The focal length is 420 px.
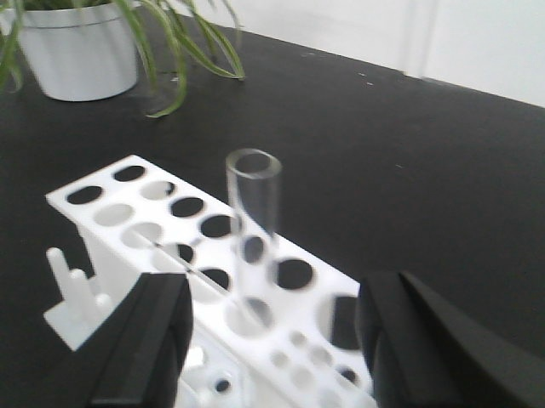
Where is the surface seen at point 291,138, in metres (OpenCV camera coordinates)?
(0.025, -0.066, 0.536)

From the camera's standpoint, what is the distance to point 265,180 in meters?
0.152

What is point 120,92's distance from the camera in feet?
2.087

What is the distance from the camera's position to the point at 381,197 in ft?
1.442

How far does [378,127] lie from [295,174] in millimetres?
164

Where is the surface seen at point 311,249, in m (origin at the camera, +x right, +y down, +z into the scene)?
(0.035, 0.053, 0.377)

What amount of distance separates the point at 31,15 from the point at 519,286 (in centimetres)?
60.4

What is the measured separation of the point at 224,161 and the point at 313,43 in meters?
0.438

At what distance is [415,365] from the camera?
7.9 cm

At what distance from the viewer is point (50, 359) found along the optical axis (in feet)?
0.943

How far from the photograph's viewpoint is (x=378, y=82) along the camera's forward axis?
68.8cm

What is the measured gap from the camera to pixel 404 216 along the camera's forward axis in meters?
0.415

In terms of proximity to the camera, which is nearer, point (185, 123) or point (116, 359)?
point (116, 359)

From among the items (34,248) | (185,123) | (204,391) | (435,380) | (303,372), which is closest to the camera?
(435,380)

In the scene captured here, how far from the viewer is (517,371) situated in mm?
68

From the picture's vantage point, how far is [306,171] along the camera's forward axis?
18.77 inches

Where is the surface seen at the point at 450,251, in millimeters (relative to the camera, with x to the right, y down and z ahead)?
(158, 54, 376)

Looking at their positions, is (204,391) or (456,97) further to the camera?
(456,97)

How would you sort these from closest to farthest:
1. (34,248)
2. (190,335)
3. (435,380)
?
1. (435,380)
2. (190,335)
3. (34,248)

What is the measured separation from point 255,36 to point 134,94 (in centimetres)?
35.5

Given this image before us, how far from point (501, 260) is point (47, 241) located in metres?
0.400

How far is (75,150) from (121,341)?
473 mm

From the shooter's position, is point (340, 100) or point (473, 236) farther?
point (340, 100)
